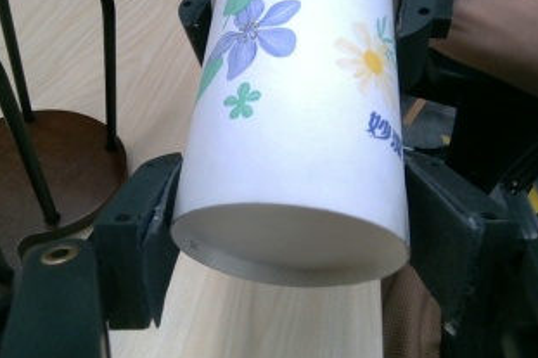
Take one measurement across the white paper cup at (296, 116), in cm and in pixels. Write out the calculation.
True size ≈ 4.3 cm
Opposite edges: (192, 116), (398, 116)
Size in the image = 398 - 192 = 206 px
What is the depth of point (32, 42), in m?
0.348
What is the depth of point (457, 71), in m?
0.353
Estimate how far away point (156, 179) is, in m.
0.079
